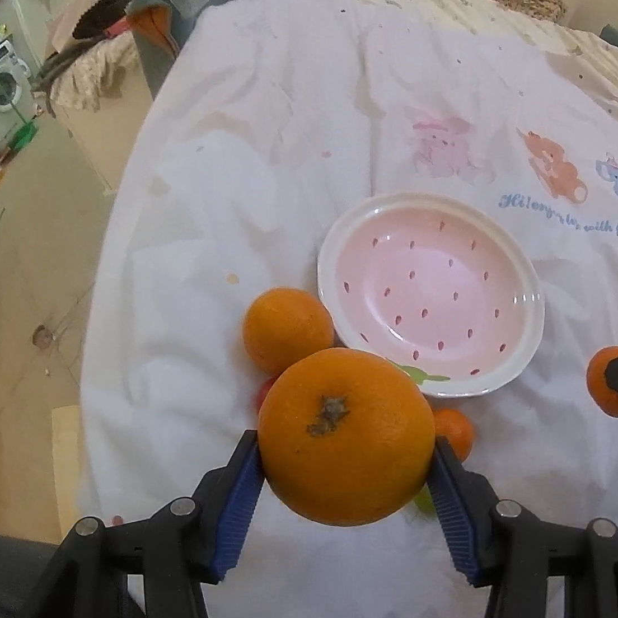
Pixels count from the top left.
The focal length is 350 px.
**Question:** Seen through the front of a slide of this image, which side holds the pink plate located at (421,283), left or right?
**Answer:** right

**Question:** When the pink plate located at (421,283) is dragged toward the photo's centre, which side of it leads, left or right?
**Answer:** left

